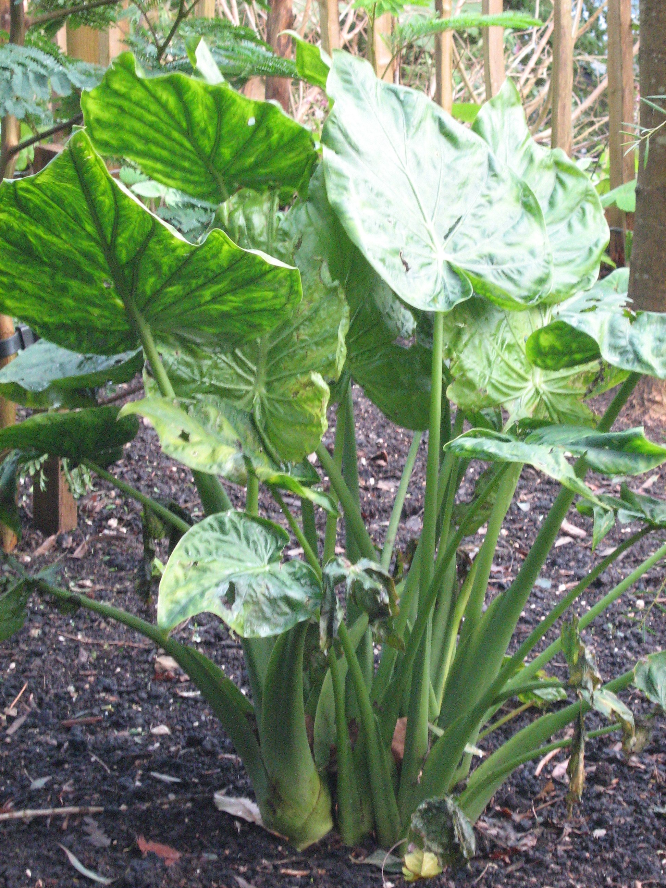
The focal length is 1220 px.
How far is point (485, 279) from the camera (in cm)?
164.7
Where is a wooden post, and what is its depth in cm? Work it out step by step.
Location: (57, 490)
Endpoints: (53, 533), (89, 28)
Size in the image = sqrt((89 - 53)^2 + (533 - 28)^2) = 506 px
Actual size ≈ 109.3 cm
Distance from the camera = focal length * actual size / size in the image = 1220 * 109.3 / 506 = 263.5 cm
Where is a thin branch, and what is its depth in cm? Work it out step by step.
Location: (44, 134)
Endpoints: (7, 153), (83, 115)
Size in the image = sqrt((83 - 7)^2 + (153 - 115)^2) = 85 px
Actual size ≈ 14.0 cm
Distance from the camera = focal length * actual size / size in the image = 1220 * 14.0 / 85 = 200.9 cm
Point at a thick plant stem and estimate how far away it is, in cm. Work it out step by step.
Location: (432, 457)
Endpoints: (424, 589), (439, 312)
Size in the image = sqrt((439 - 424)^2 + (589 - 312)^2) = 277 px
Actual size ≈ 37.4 cm
Distance from the camera = focal length * actual size / size in the image = 1220 * 37.4 / 277 = 164.7 cm
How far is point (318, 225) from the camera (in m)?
1.65
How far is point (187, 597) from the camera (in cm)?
142.9
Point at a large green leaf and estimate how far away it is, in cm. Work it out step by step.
Location: (368, 312)
Endpoints: (304, 201), (426, 427)
Size in the image = sqrt((426 - 304)^2 + (427 - 201)^2) = 257 px
Actual size ≈ 36.2 cm
Distance from the camera = focal length * actual size / size in the image = 1220 * 36.2 / 257 = 171.8 cm
